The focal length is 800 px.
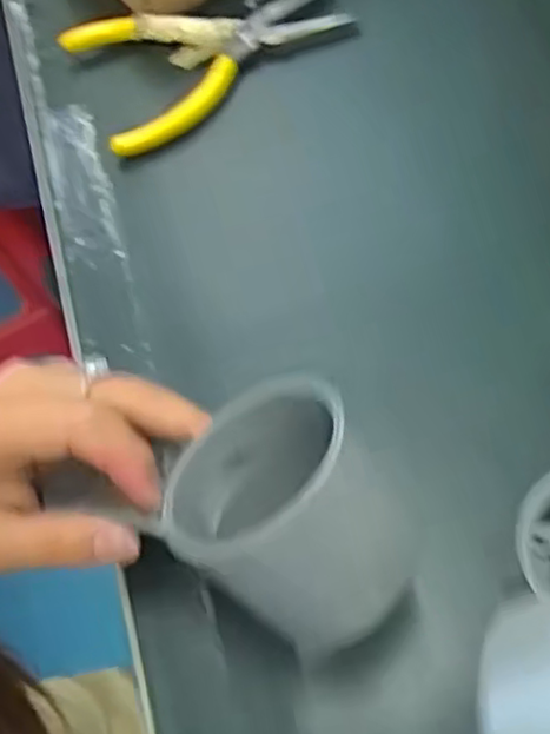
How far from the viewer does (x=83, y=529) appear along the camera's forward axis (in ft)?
0.900

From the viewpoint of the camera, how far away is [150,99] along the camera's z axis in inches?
16.68

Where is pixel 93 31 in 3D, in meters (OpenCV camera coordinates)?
(-0.095, -0.181, 0.432)

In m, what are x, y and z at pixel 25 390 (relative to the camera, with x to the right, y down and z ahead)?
(-0.082, 0.007, 0.277)

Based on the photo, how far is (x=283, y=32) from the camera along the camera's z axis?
42.4 cm

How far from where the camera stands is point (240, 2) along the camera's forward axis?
439mm

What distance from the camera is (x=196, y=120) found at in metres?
0.416

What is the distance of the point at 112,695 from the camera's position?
0.481 metres

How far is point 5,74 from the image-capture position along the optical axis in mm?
655

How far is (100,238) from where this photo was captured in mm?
385

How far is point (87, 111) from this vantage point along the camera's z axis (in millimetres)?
425

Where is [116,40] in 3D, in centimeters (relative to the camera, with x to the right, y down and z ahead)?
(-8.5, -17.9, 43.8)

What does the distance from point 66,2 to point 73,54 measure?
44 mm
